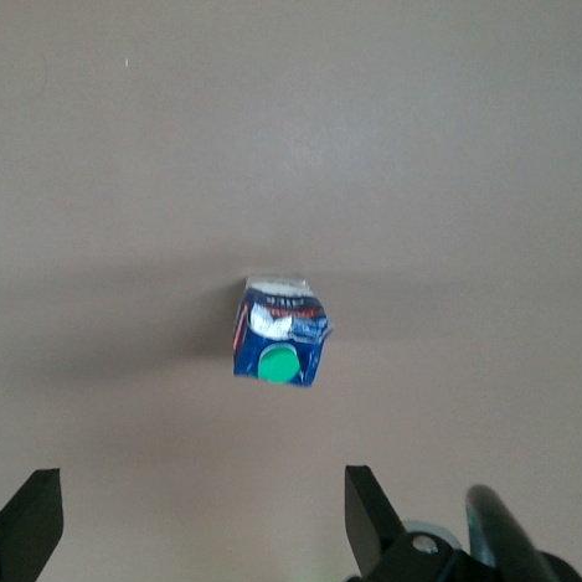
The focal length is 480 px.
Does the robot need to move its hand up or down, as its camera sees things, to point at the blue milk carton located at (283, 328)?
Shift up.

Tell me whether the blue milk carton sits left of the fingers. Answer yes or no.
no

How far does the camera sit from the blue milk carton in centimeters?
Estimated at 38.7 cm.

